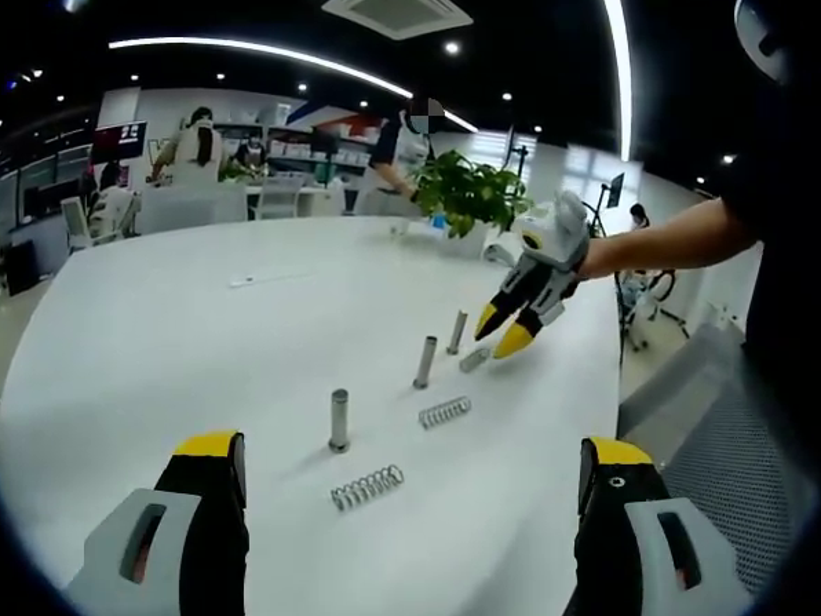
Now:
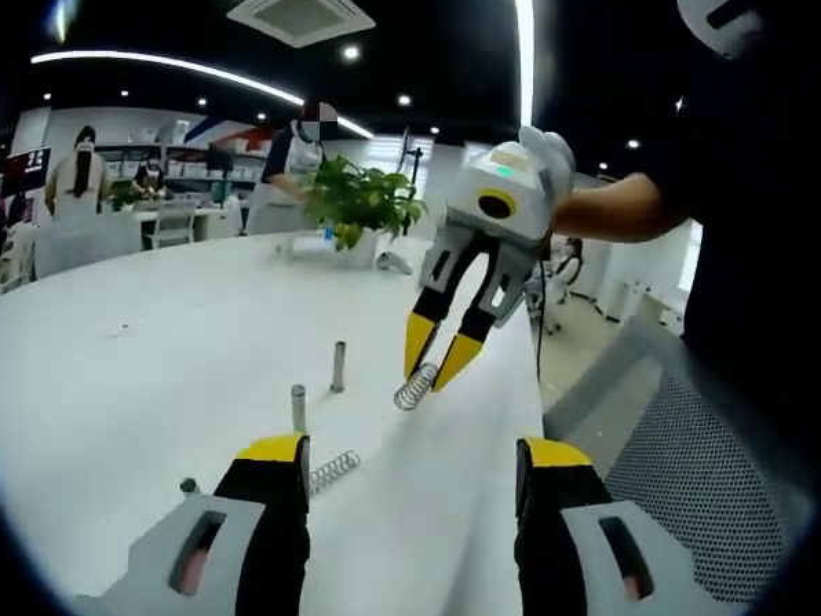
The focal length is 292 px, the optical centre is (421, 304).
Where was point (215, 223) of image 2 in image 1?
[320, 202]
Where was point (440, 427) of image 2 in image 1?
[533, 397]
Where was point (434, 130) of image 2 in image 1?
[537, 129]
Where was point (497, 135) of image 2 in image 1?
[600, 139]
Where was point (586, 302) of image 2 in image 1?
[675, 323]
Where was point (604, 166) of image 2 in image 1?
[701, 180]
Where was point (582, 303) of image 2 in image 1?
[670, 324]
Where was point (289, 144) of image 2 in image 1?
[398, 133]
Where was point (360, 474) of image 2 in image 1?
[465, 421]
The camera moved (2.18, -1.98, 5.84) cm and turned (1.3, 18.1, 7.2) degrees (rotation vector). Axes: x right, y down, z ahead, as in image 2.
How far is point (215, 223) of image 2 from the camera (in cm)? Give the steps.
Match in image 1: (320, 202)
Lens distortion: too large to triangulate
Depth by eye ~ 233.1 cm
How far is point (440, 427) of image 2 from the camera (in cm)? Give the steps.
Match in image 1: (533, 397)
Lens distortion: too large to triangulate
Depth by eye ~ 27.2 cm
